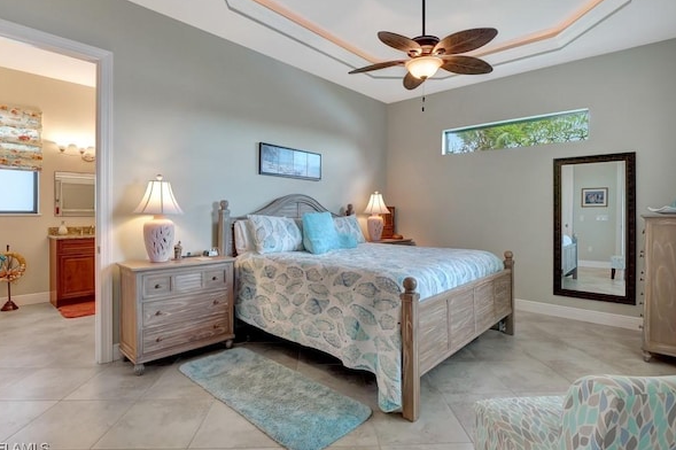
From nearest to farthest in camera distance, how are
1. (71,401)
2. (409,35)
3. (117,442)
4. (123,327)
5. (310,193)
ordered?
(117,442)
(71,401)
(123,327)
(409,35)
(310,193)

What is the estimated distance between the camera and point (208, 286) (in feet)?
9.79

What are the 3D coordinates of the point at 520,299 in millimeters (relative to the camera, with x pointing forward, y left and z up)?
(4376, -2332, -941)

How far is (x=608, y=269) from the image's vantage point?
3.79m

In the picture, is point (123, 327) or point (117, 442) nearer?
point (117, 442)

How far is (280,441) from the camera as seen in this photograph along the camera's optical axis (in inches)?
72.5

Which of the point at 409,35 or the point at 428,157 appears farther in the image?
the point at 428,157

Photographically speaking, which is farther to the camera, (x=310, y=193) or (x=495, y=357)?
(x=310, y=193)

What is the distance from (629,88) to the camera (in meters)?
3.60

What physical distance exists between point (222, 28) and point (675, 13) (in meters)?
4.08

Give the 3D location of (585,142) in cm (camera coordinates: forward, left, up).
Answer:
(387, -283, 94)

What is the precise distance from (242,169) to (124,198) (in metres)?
1.20

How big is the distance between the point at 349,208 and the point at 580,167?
282cm

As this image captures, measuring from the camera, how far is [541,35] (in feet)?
11.6

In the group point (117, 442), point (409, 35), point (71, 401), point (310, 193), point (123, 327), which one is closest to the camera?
point (117, 442)

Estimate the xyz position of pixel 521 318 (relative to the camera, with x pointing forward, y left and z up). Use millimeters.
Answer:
(4016, -2151, -1091)

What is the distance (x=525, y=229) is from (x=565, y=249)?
48 cm

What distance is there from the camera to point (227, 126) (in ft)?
11.8

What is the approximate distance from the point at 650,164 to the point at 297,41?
3.86m

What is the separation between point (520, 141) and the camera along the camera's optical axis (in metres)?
4.33

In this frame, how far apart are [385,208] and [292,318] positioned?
262cm

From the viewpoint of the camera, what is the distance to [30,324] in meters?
3.68

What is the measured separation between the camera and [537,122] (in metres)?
4.22
